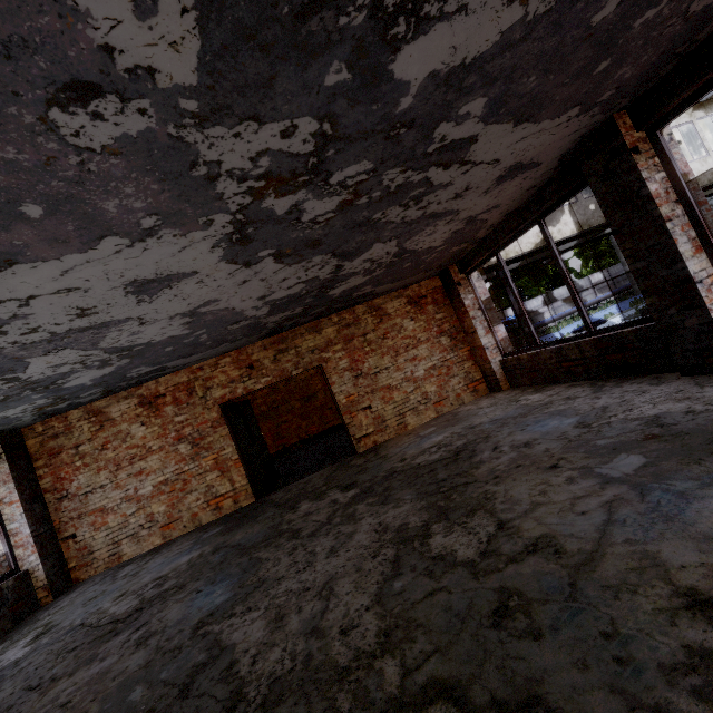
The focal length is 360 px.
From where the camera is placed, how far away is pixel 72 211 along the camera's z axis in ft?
7.50

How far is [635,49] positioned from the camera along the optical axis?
305 cm

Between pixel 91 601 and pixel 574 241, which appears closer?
pixel 91 601

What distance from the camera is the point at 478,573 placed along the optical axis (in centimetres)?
239

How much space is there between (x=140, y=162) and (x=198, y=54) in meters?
0.76

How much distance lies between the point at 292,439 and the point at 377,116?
15.4 metres

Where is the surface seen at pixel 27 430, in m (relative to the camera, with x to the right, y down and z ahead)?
(-6.54, 1.47, 7.08)

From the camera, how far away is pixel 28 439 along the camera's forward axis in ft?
23.2

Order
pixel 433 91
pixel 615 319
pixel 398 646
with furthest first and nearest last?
1. pixel 615 319
2. pixel 433 91
3. pixel 398 646

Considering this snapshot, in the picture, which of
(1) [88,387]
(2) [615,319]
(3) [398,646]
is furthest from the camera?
(2) [615,319]

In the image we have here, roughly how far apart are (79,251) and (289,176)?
1.68 metres

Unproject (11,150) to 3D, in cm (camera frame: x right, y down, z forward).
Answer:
(-171, -102, 177)

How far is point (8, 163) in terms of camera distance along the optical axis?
182 cm

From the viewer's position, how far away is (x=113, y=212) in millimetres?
2438

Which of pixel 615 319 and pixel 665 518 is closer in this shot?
pixel 665 518

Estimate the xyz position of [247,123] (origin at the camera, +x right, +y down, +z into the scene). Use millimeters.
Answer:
(-662, -1423, 2174)

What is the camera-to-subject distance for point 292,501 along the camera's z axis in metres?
6.24

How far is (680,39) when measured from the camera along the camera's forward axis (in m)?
3.18

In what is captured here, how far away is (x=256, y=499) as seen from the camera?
7656 millimetres

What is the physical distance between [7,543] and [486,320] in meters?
10.3

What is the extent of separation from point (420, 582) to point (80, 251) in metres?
3.51

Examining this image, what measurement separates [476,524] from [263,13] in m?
3.59
